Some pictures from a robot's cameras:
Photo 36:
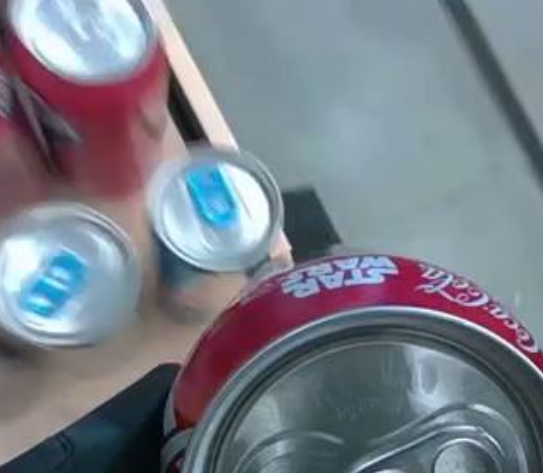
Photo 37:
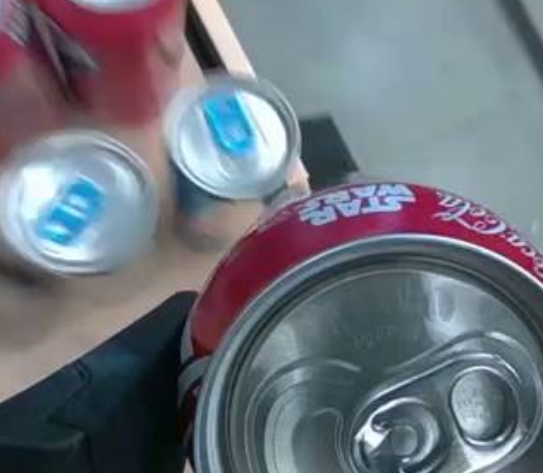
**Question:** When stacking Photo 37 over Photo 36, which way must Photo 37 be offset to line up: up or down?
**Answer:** Down.

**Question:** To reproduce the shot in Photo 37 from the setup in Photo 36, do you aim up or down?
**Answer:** Down.

